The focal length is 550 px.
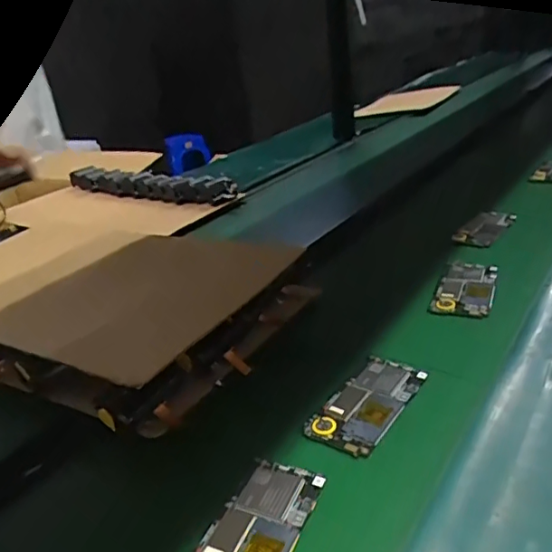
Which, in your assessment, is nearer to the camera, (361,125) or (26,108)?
(361,125)

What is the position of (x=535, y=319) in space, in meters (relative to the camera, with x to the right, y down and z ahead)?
(0.273, 0.046, 0.575)

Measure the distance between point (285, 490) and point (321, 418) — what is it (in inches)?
3.20

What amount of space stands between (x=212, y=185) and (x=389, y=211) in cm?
39.6

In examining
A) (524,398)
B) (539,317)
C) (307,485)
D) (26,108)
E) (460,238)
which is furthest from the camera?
(26,108)

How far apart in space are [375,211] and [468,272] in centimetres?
55.9

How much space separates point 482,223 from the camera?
84.6 centimetres

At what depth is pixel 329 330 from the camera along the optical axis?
69.6 cm

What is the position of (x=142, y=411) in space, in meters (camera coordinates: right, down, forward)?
(-0.117, 0.119, 0.479)

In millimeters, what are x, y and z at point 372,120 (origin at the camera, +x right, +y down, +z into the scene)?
(277, -447, 1573)

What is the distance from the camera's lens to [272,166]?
1.414 meters

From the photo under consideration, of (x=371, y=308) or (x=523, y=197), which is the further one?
(x=371, y=308)

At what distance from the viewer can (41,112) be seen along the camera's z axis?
1961mm

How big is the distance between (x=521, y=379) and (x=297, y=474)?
21.9 cm

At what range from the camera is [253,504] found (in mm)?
405

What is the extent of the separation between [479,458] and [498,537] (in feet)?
0.225

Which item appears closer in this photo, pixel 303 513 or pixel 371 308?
pixel 303 513

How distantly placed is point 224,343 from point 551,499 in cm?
32.8

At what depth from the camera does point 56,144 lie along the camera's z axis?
79.97 inches

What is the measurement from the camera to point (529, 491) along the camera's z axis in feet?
1.256

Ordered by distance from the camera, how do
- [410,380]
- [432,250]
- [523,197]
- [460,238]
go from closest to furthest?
[410,380], [460,238], [523,197], [432,250]

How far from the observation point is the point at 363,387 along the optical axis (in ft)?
1.679

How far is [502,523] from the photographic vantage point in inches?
14.20
